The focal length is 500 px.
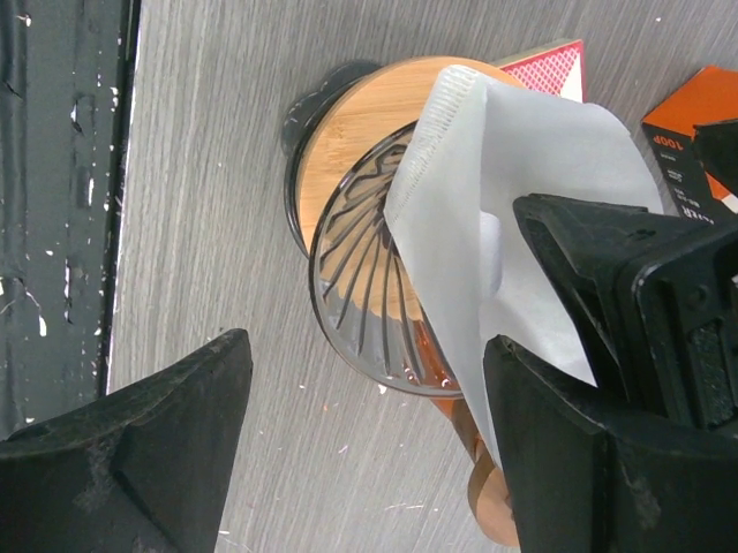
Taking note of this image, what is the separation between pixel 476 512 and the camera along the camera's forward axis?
25.7 cm

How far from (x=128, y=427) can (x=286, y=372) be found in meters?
0.283

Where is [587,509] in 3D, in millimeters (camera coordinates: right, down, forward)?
(34, 37, 77)

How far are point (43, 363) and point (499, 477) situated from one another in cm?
27.6

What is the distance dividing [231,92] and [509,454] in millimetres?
228

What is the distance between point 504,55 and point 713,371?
255 mm

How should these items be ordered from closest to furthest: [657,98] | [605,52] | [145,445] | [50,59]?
[145,445]
[50,59]
[605,52]
[657,98]

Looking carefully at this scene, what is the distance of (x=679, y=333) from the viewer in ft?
0.273

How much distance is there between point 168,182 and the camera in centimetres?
27.8

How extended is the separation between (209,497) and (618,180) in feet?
0.447

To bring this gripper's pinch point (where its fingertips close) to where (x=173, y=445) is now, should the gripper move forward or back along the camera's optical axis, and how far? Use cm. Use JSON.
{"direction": "back", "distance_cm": 5.6}

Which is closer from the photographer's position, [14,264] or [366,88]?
[366,88]

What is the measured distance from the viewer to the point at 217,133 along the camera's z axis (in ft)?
0.894

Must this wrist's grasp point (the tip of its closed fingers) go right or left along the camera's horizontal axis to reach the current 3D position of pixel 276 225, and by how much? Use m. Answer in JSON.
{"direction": "left", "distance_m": 0.056}

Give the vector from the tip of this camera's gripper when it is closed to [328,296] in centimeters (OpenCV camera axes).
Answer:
(-1.3, -1.3, 1.8)

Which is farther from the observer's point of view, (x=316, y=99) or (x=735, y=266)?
(x=316, y=99)

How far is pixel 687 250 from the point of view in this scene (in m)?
0.080

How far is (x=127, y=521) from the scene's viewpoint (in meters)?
0.076

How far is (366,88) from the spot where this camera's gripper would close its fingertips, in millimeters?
100

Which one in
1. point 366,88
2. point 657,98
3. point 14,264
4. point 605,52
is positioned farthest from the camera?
point 657,98

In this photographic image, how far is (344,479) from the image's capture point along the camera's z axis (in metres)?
0.421

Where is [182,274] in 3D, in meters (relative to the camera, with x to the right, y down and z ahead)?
(-0.113, -0.001, 0.304)

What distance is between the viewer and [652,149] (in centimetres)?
34.6

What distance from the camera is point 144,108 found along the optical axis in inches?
10.16

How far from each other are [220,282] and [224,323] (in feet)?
0.097

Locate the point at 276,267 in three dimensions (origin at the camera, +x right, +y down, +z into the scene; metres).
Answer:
(-0.058, -0.005, 0.317)
